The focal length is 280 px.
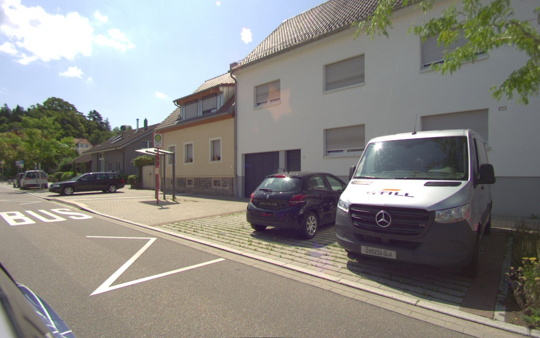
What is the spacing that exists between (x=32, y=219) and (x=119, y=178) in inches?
554

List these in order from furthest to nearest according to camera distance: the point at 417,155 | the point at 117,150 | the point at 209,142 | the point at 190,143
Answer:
the point at 117,150, the point at 190,143, the point at 209,142, the point at 417,155

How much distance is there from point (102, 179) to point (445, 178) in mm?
21721

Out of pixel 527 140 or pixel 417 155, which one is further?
pixel 527 140

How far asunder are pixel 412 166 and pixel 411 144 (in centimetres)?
163

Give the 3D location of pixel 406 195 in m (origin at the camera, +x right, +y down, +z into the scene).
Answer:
(1.92, 0.37, 3.84)

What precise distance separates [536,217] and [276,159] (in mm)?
10924

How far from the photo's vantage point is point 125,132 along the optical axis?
40446 mm

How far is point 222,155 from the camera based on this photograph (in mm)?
17483

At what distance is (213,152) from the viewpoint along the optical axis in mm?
18474

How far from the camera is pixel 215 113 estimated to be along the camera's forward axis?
1774cm

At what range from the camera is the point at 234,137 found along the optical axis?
660 inches

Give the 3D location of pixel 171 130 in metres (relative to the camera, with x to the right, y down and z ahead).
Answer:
(-7.28, -2.77, 21.62)

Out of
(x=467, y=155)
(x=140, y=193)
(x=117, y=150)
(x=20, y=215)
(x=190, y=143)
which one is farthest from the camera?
(x=117, y=150)

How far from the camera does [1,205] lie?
10922 millimetres

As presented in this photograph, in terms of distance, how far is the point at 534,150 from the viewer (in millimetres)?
8014

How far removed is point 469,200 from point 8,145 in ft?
240

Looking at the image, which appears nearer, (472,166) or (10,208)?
(472,166)

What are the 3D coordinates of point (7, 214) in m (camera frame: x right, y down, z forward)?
(-8.06, 1.41, 8.75)

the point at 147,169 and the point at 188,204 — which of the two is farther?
the point at 147,169

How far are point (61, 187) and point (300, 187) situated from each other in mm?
18998

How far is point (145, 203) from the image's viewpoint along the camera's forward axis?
37.5 ft

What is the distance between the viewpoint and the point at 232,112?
55.1 feet
